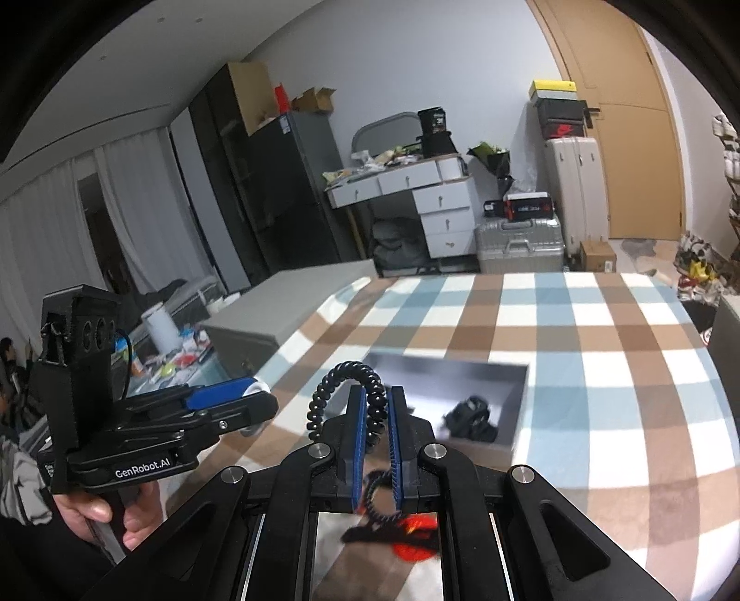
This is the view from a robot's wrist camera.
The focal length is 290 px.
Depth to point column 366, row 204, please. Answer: 2.18 metres.
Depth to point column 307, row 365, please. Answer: 0.47 metres.
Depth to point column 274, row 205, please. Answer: 2.10 metres.
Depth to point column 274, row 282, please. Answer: 0.86 metres.
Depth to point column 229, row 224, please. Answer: 2.51 metres.
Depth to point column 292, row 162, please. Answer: 1.80 metres.
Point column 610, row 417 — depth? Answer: 0.21 metres.
